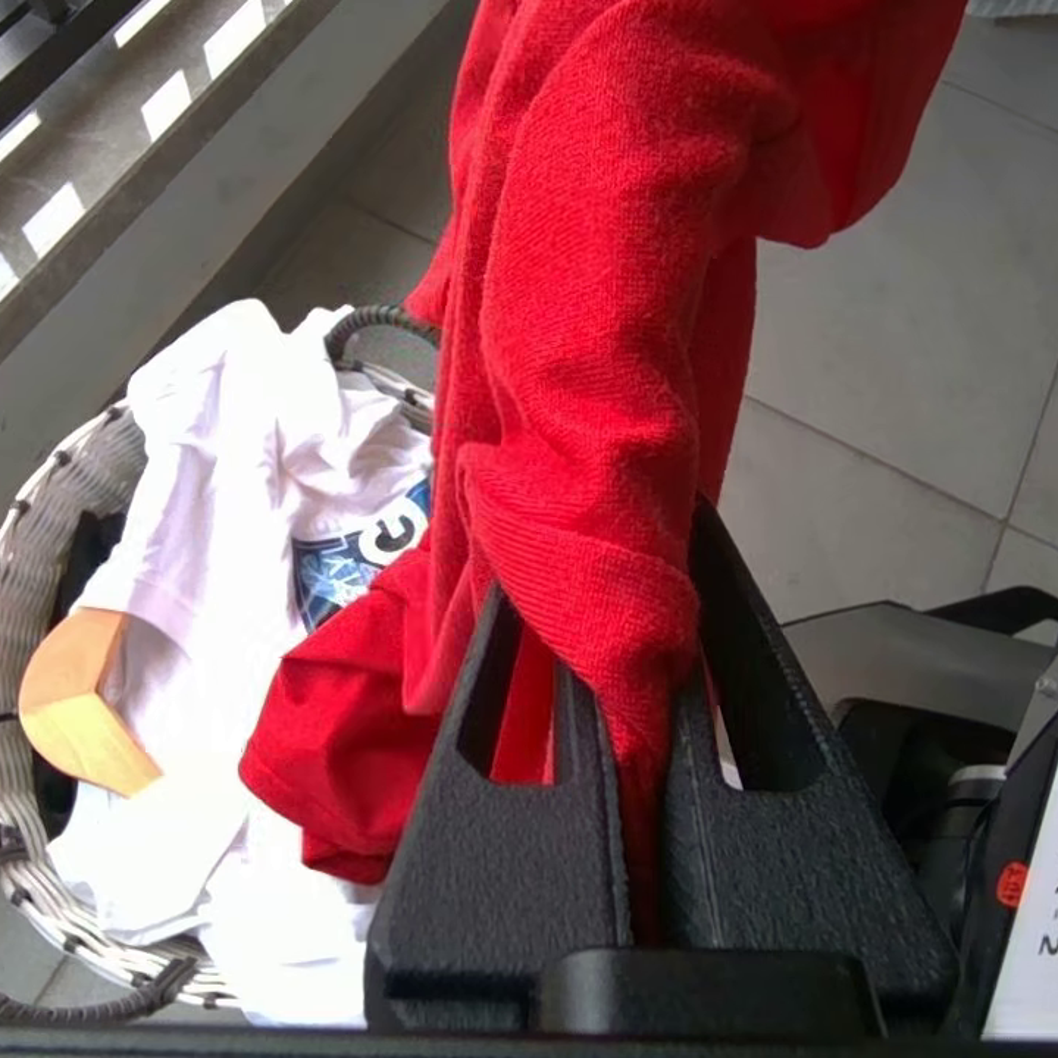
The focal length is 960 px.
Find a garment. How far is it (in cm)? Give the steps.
Position in the image: (279, 497)
Endpoints: (201, 941), (282, 333)
Size in the image = sqrt((282 - 201)^2 + (941 - 333)^2) = 613 px
Physical size: about 36.2 cm
Depth = focal length * physical size / size in the image = 960 * 36.2 / 613 = 56.7 cm
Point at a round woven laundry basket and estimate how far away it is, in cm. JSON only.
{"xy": [84, 479], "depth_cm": 61.5}
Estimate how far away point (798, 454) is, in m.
1.050
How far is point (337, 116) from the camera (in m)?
1.031
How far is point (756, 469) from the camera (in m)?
1.038
